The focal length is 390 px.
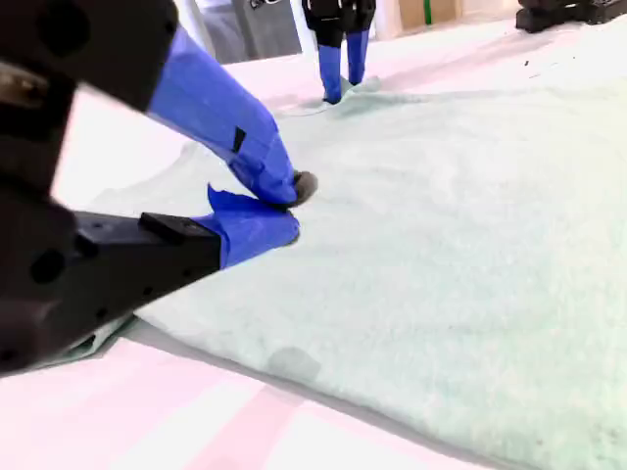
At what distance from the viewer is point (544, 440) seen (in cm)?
14.0
